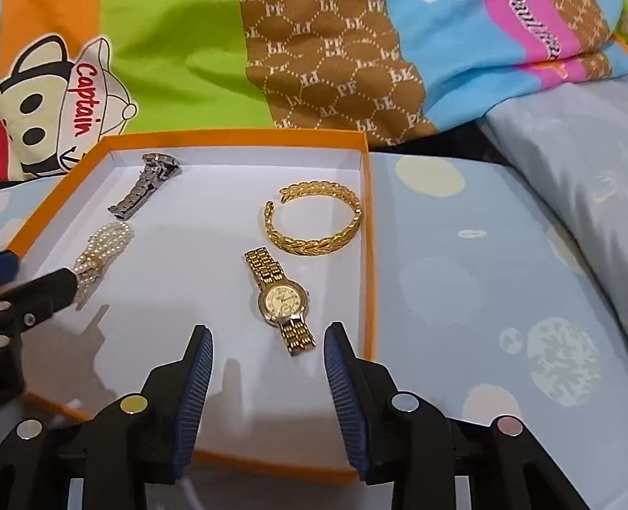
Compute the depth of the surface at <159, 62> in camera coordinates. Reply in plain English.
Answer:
Depth: 290 mm.
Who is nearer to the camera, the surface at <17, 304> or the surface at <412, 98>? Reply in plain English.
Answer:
Pretty sure it's the surface at <17, 304>.
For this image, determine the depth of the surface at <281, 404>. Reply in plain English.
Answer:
It's 139 mm away.
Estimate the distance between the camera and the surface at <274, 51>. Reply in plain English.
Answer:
I'd say 294 mm.
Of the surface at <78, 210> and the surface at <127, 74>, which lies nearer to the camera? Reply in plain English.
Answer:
The closer one is the surface at <78, 210>.
